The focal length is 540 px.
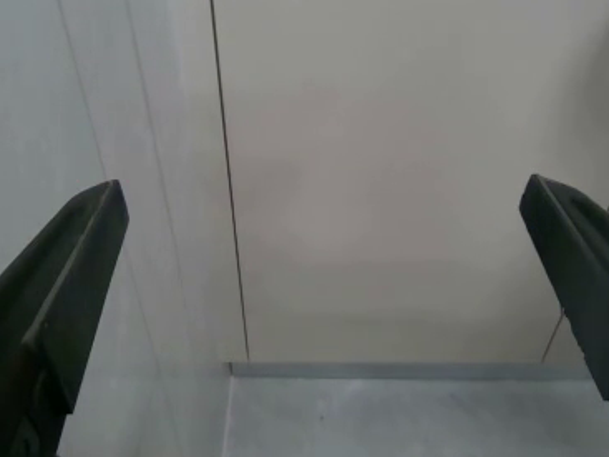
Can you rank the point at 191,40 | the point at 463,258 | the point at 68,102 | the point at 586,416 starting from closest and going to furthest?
the point at 68,102 < the point at 191,40 < the point at 463,258 < the point at 586,416

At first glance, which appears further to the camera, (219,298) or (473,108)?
(219,298)

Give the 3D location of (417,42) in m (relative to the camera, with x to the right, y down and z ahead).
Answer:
(0.092, -0.153, 0.444)

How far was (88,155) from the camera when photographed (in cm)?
25.7

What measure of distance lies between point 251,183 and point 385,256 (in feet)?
0.579

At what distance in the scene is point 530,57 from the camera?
45.7 centimetres

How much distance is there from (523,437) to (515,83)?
0.525m

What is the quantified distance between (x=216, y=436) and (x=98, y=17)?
55.5 centimetres

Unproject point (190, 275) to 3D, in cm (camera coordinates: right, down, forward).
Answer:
(-10.7, 4.2, 49.7)

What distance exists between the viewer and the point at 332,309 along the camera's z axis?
65.9cm

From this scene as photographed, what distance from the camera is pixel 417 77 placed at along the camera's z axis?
18.27 inches

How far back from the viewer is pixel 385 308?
2.166ft

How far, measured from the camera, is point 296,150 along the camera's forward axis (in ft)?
1.661

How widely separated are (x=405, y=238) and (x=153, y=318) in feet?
0.990

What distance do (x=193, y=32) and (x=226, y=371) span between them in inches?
19.63

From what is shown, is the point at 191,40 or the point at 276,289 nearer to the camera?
the point at 191,40

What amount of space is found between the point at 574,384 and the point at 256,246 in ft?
1.823

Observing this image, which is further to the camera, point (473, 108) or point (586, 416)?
point (586, 416)

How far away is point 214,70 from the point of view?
1.475ft

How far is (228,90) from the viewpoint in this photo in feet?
1.515

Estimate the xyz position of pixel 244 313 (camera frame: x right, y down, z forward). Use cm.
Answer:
(-7.4, 10.2, 65.7)

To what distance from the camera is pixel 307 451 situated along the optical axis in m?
0.751

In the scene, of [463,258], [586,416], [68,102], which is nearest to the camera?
[68,102]
